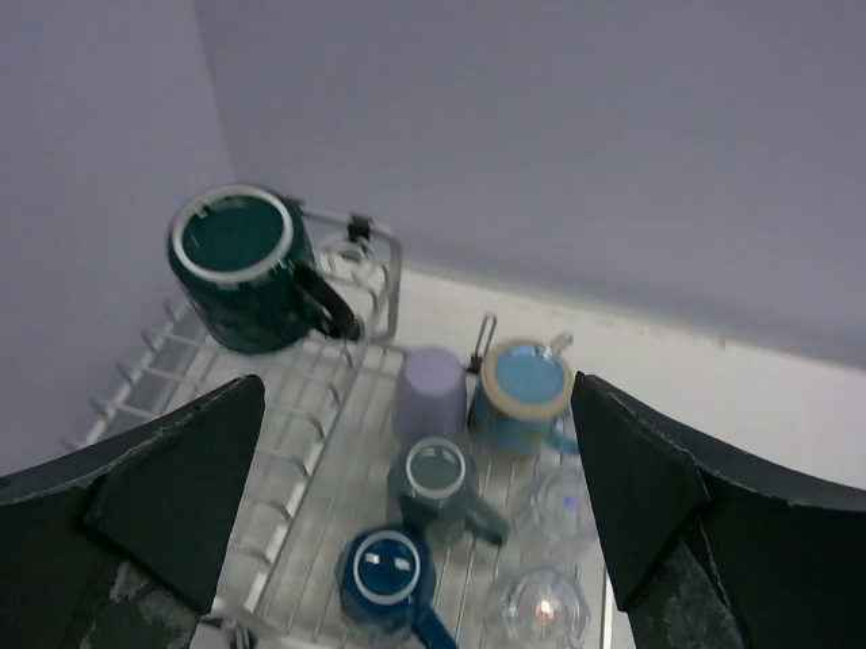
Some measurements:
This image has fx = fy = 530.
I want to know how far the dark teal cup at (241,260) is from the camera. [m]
About 0.305 metres
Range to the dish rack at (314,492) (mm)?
About 551 millimetres
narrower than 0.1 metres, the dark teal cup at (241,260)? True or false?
True
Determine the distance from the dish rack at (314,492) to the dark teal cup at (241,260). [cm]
About 32.5 centimetres
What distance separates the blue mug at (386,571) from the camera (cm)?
About 36.7 centimetres
